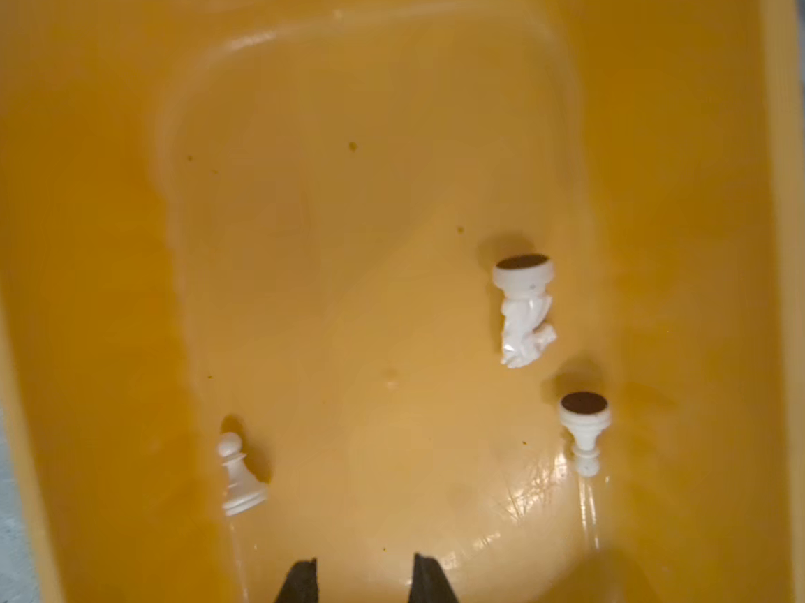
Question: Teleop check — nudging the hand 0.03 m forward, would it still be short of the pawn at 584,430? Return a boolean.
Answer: True

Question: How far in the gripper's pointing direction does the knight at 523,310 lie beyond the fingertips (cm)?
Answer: Around 6.6 cm

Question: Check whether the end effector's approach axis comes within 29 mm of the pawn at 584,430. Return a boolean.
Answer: False

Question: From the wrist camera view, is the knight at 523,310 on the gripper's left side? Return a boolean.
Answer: False

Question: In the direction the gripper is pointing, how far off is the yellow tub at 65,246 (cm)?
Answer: Around 5.5 cm

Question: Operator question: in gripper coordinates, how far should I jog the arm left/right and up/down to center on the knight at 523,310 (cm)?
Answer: 5.0 cm to the right and 2.6 cm up

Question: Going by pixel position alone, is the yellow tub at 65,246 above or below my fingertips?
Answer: Above

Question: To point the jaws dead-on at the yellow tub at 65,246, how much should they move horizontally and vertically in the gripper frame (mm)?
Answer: 75 mm to the left and 49 mm up

